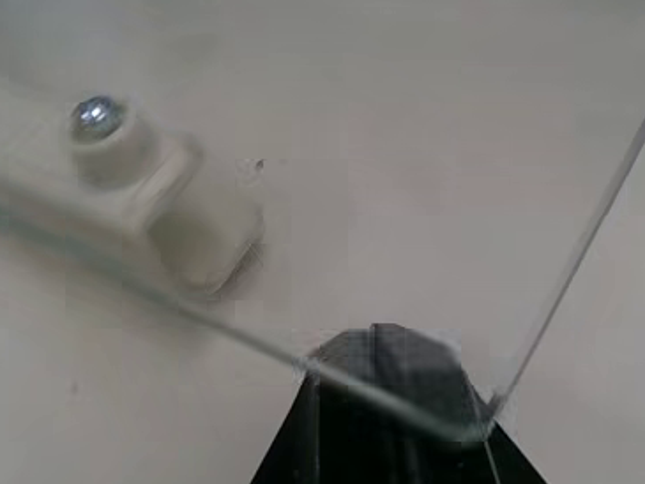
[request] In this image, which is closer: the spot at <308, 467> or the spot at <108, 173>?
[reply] spot at <308, 467>
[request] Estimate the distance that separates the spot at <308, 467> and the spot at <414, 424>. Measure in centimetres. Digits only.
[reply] 1.2
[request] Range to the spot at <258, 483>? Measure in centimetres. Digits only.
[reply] 6.8
